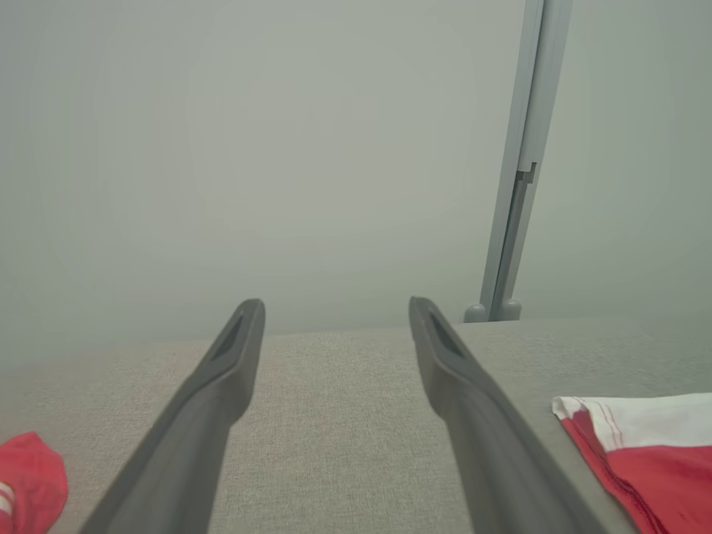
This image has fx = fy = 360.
is the grey post at pixel [520, 164] closer than 27 centimeters to the camera
(yes/no) Answer: No.
What's the depth to the shorts at pixel [705, 467]? Measure in cm. Answer: Approximately 20.1 centimeters.
What is the depth value of pixel [323, 186]? Measure in cm. Answer: Approximately 58.9 centimeters.
Less than 150 centimeters between the lens and pixel [488, 288]? (yes/no) Answer: Yes.
Give me the depth of pixel [47, 419]. Measure in cm. Answer: Approximately 26.8 centimeters.
How long would a straight line from the grey post at pixel [520, 164] to the shorts at pixel [705, 467] be? Measure in cm. Answer: Approximately 53.1 centimeters.
What is the true 3D distance from pixel [139, 153] to pixel [650, 96]? Measure in cm. Answer: Approximately 81.9 centimeters.
Which is the closer of the two, pixel [139, 153] or pixel [650, 96]? Answer: Pixel [139, 153].
